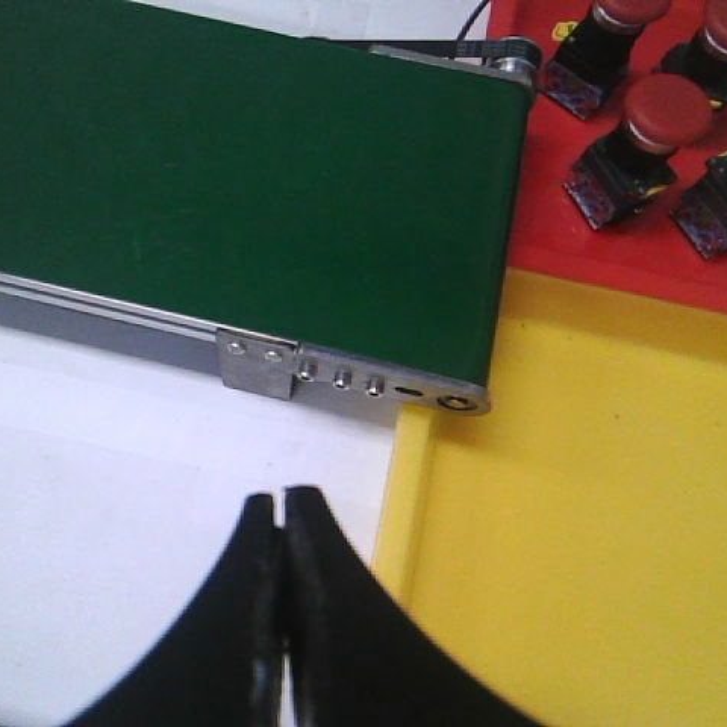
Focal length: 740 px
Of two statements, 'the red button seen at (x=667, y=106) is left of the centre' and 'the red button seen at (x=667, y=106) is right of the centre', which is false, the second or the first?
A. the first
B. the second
A. the first
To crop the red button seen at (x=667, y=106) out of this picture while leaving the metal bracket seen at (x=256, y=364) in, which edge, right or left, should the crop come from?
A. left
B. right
B. right
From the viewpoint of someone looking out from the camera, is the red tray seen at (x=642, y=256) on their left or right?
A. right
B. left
A. right
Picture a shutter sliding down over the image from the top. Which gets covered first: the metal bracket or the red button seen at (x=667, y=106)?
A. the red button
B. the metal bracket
A. the red button
